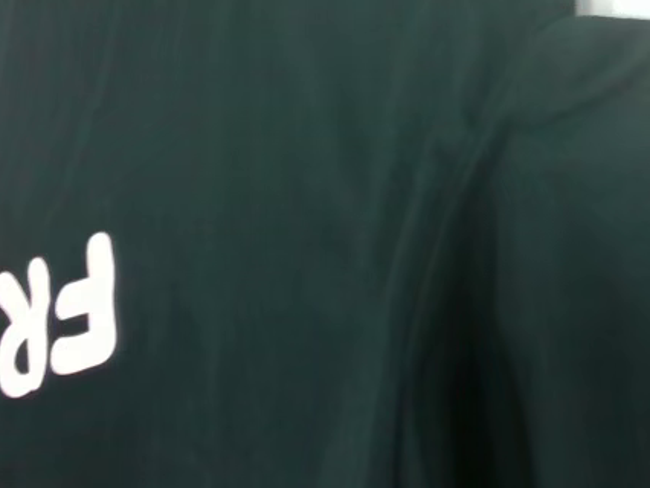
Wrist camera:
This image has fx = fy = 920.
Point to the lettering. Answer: 52,316
